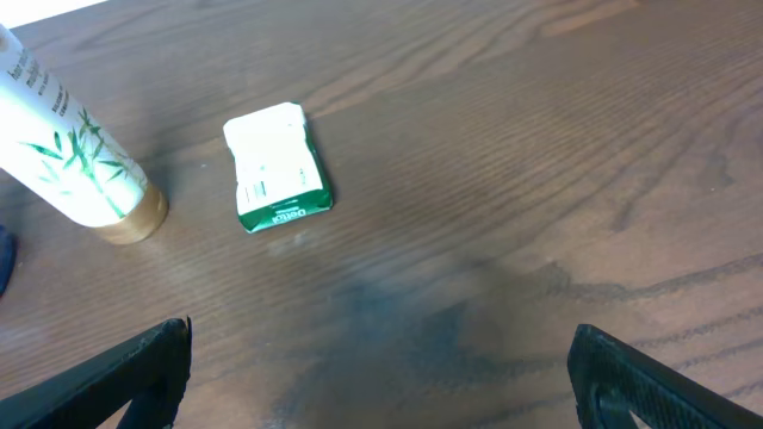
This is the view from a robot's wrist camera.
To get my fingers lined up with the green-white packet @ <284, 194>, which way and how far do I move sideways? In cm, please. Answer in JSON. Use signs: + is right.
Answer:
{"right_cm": -5.7}
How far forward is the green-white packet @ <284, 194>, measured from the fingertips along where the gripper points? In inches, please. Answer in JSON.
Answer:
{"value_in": 5.7}
